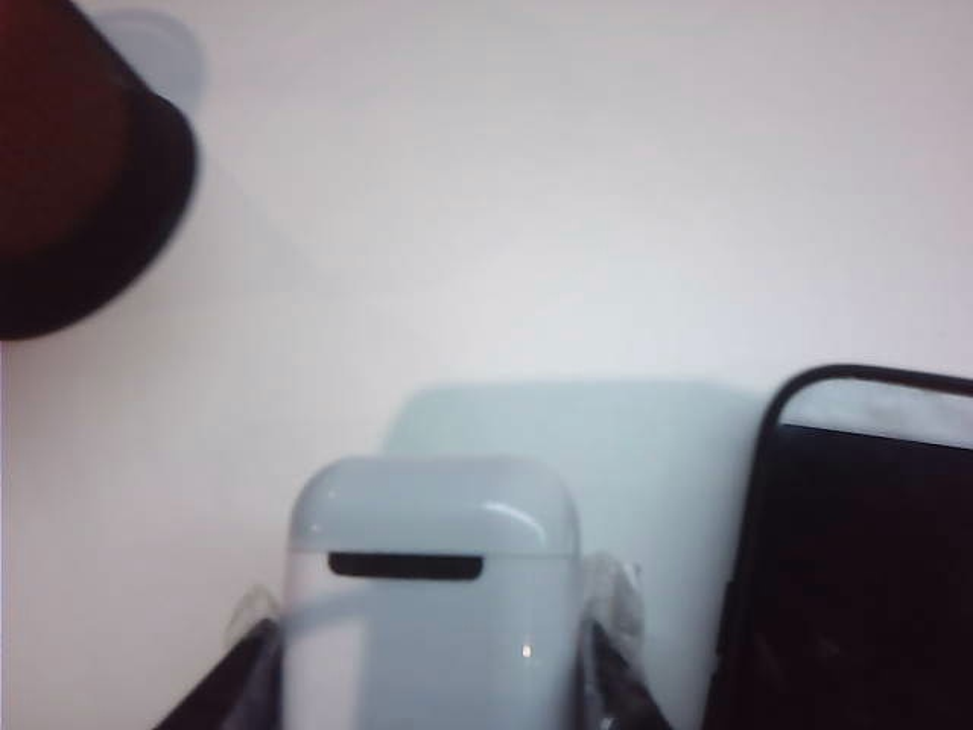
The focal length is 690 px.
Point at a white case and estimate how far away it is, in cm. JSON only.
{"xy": [434, 595], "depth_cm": 8.7}
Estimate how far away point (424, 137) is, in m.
0.19
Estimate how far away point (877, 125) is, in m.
0.16
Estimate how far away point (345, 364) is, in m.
0.16
